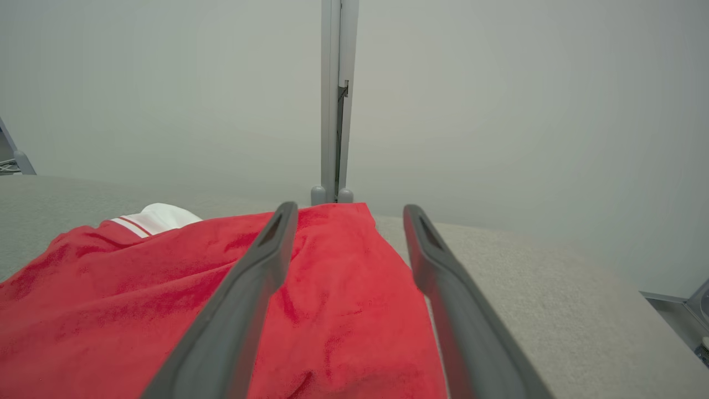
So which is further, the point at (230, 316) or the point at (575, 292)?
point at (575, 292)
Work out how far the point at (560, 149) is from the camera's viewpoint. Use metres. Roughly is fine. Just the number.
0.56
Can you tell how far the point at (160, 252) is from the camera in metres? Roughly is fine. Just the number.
0.24
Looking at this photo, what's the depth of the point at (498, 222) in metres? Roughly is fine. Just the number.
0.67
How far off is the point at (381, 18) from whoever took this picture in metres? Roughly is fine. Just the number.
0.50
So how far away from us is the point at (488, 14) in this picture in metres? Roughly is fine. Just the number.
0.47
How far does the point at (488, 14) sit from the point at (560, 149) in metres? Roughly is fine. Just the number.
0.31
